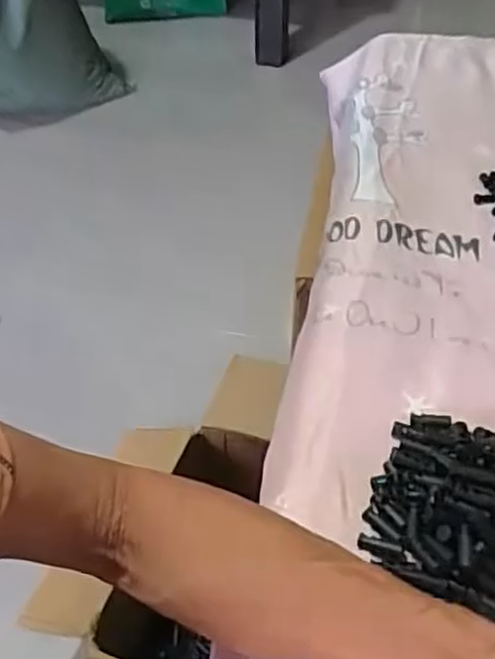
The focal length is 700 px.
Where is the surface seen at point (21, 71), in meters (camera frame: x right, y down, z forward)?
(-0.483, -0.549, 1.491)

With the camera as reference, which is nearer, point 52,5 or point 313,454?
point 313,454

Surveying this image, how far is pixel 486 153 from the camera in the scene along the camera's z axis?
0.638m

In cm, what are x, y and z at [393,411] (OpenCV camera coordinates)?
(9.1, 5.2, 44.5)

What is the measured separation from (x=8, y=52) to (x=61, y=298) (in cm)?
93.7

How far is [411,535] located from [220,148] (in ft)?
5.002

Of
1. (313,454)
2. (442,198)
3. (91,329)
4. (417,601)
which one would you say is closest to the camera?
(417,601)

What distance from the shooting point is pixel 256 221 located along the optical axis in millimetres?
1728

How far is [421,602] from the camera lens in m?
0.300

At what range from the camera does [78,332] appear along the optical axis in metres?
2.270

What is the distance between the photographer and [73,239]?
7.180 feet

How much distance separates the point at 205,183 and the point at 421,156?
3.919 feet

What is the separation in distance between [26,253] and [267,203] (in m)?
0.915

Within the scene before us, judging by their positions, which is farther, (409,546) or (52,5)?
(52,5)

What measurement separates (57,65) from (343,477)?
1367 mm

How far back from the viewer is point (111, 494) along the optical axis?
0.365 m

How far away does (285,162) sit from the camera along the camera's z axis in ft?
5.667

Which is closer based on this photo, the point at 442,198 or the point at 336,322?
the point at 336,322

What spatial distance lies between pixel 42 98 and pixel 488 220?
1254mm

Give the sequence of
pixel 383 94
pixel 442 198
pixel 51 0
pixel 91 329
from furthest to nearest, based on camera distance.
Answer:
pixel 91 329 → pixel 51 0 → pixel 383 94 → pixel 442 198

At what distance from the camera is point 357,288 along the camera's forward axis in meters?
0.514

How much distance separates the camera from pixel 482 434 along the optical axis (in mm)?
418

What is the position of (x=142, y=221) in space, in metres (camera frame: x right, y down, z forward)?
(-0.308, -0.314, 2.043)
